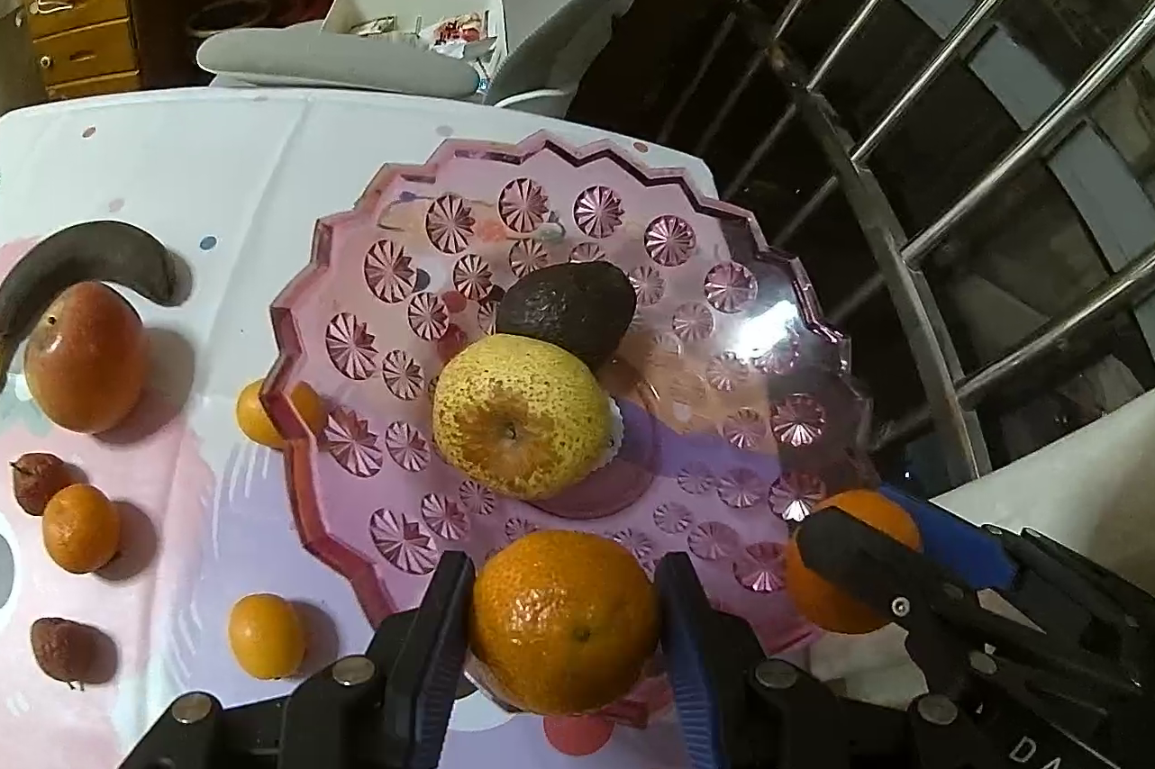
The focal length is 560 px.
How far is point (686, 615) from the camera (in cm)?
9.2
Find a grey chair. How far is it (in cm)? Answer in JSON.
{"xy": [344, 58], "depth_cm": 32.7}
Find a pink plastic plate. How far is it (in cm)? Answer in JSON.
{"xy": [750, 323], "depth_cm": 29.1}
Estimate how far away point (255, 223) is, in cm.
27.3
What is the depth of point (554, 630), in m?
0.093
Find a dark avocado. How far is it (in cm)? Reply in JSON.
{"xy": [569, 305], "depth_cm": 24.1}
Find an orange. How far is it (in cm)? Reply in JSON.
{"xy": [565, 620], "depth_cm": 9.3}
